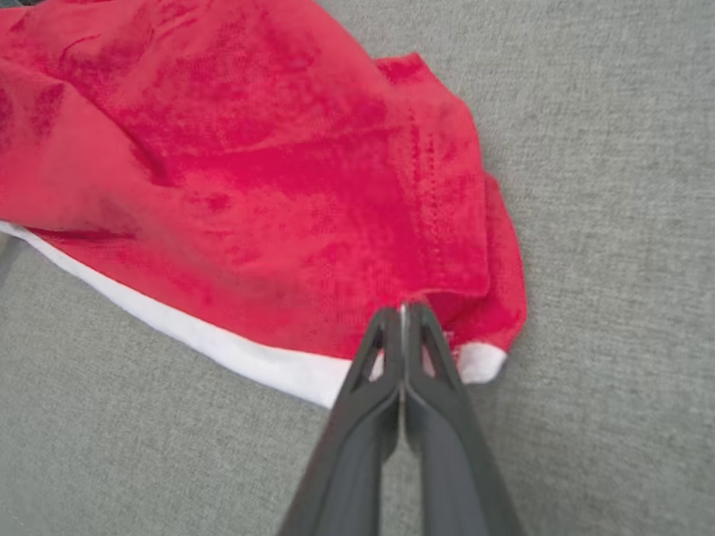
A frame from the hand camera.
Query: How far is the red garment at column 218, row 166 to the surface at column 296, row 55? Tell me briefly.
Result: It comes to 4.8 cm.
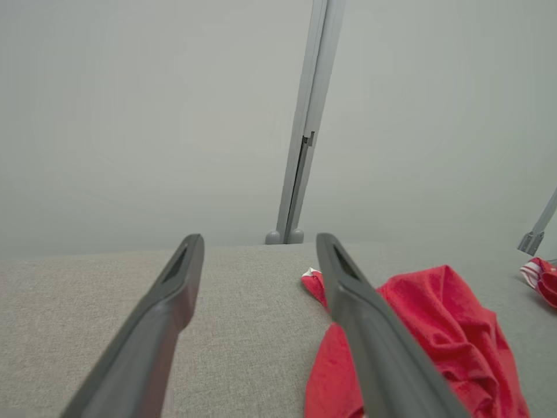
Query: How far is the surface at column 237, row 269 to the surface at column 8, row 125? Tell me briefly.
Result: It comes to 48.6 cm.
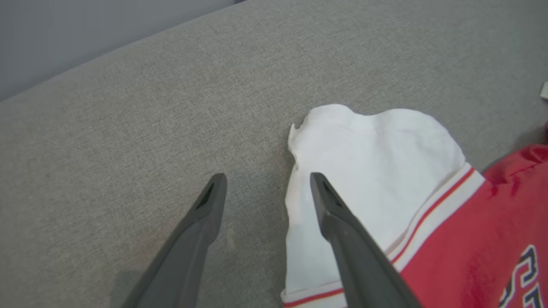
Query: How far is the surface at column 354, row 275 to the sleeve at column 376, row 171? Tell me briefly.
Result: It comes to 10.2 cm.
